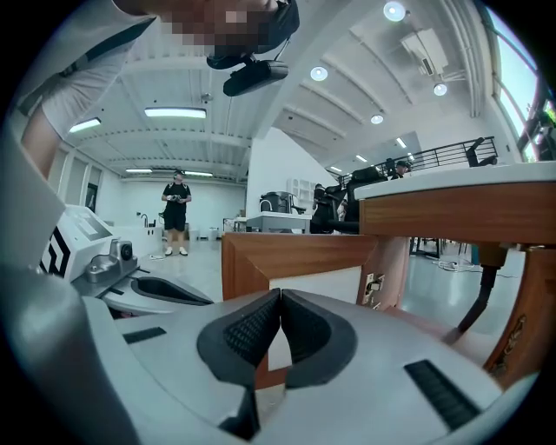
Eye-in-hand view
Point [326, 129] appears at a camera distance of 6.35 m.
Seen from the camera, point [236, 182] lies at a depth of 5.69 m.
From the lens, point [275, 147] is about 3.78 m away.
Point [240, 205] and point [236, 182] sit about 1.10 m from each other.
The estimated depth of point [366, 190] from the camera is 0.25 m.
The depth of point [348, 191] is 1.59 m.
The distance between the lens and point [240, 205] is 5.90 m.
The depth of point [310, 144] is 7.69 m.
